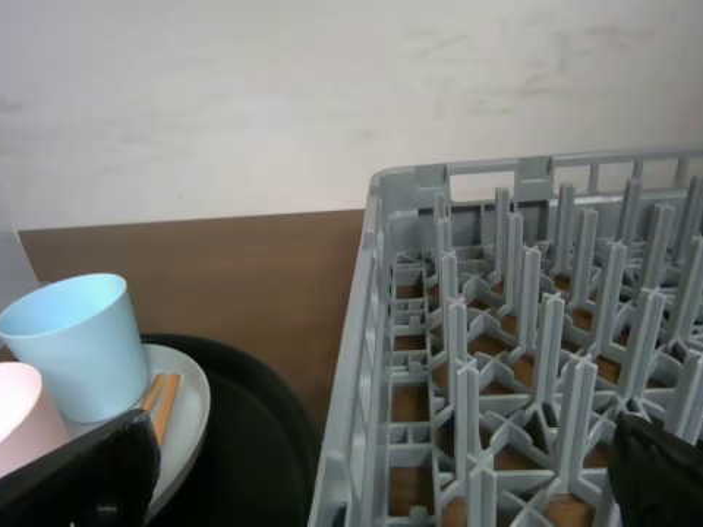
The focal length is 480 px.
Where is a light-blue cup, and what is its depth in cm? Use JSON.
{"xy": [68, 328], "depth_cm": 28.5}
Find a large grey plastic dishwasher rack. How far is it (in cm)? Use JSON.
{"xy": [526, 268], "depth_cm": 31.3}
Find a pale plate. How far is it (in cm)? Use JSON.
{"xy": [169, 360], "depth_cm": 35.0}
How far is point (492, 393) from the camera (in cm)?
30.6
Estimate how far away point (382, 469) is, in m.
0.257
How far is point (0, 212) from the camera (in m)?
0.677
